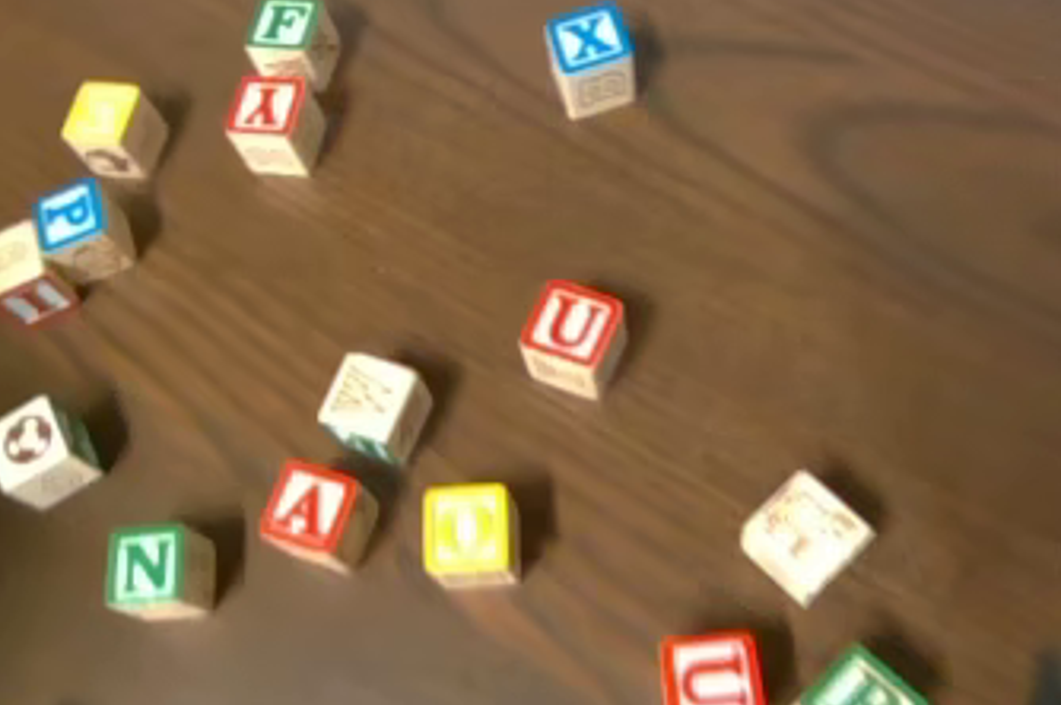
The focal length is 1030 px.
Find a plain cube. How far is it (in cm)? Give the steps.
Location: (379, 398)
Edge pixels: (332, 388), (420, 425)
Size in pixels = √((420 − 332)² + (425 − 388)²) = 95 px
Physical size ≈ 3.6 cm
Distance = focal length × physical size / size in pixels = 1030 × 3.6 / 95 = 39.0 cm
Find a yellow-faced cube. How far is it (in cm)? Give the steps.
Location: (471, 509)
Edge pixels: (471, 487), (471, 585)
Size in pixels = 585 − 487 = 98 px
Physical size ≈ 3.5 cm
Distance = focal length × physical size / size in pixels = 1030 × 3.5 / 98 = 36.8 cm
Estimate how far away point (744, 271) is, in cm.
40.9
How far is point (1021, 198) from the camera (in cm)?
39.9
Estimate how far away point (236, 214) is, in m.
0.462
